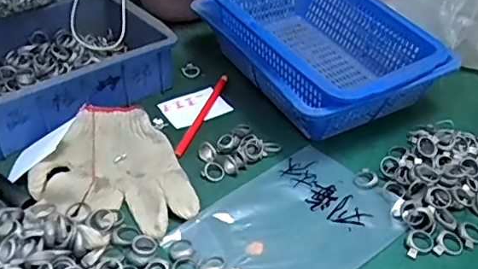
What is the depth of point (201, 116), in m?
0.607
